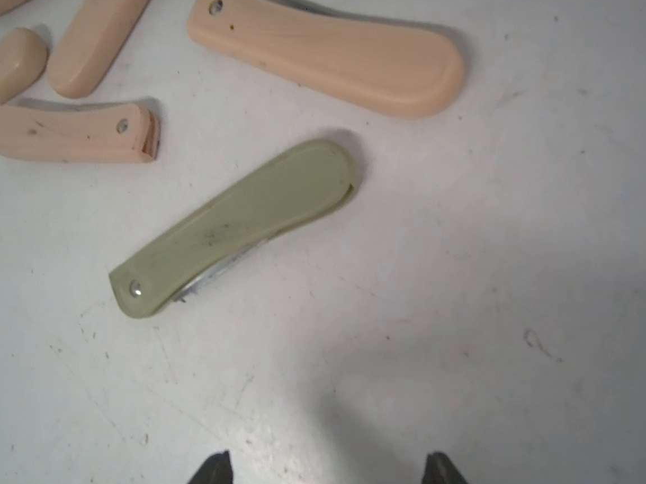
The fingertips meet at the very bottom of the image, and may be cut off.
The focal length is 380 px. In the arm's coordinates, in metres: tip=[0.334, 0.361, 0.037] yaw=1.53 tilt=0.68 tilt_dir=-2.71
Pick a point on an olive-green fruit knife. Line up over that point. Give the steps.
Olive-green fruit knife: pixel (234, 229)
Spot straight below the gripper: (350, 450)
Gap right in the image ≈ -0.041 m
Gap up in the image ≈ 0.064 m
Image right, in the arm's axes = (cos(yaw), sin(yaw)) = (cos(1.53), sin(1.53)) = (0.041, 0.999)
Image up, in the arm's axes = (-sin(yaw), cos(yaw)) = (-0.999, 0.041)
Move = gap right · image right + gap up · image up = -0.041 · (0.041, 0.999) + 0.064 · (-0.999, 0.041) = (-0.066, -0.038) m
New position = tip + move = (0.334, 0.361) + (-0.066, -0.038) = (0.268, 0.323) m
Length of the move = √((-0.066)² + (-0.038)²) = 0.076 m
Lined up already (within 0.02 m)? 0.076 ≥ 0.02, so no
